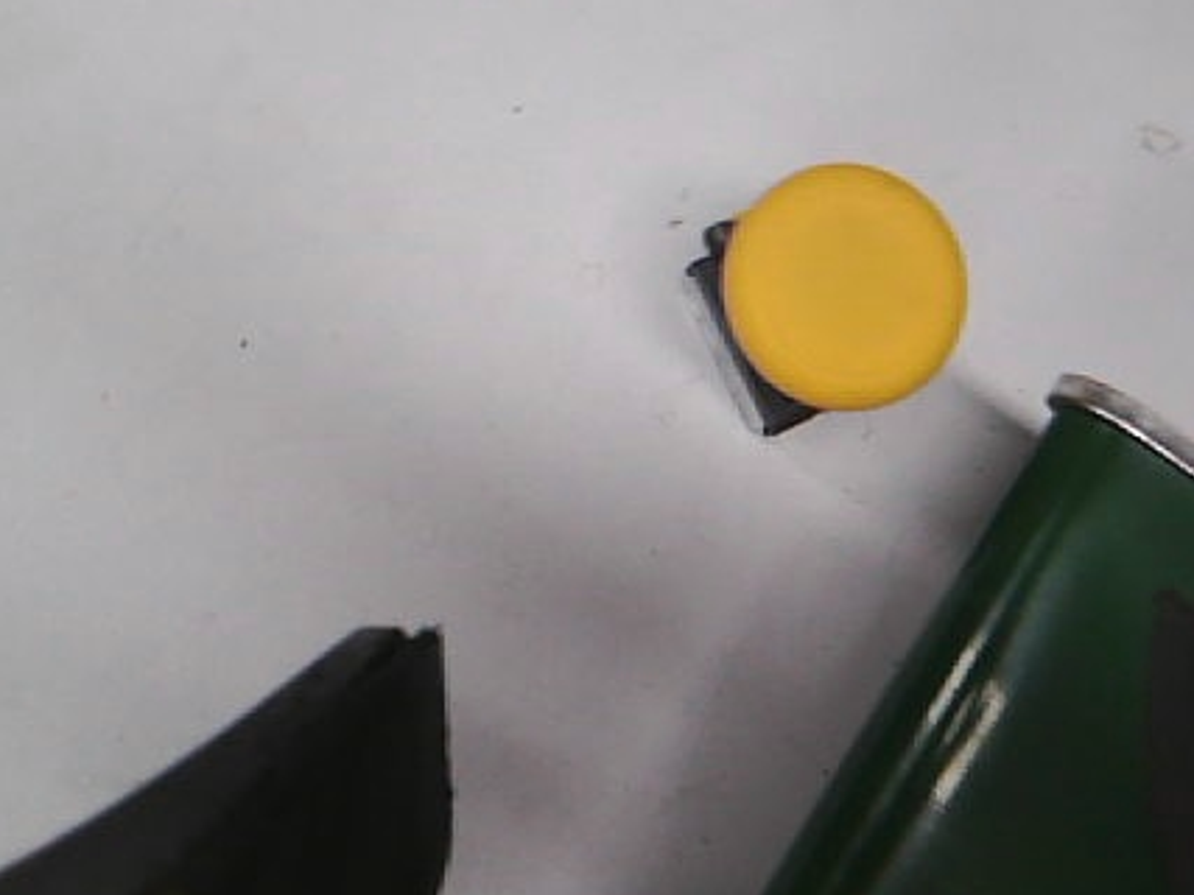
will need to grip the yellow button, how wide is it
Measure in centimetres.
3.8 cm
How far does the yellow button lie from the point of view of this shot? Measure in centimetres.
21.0 cm
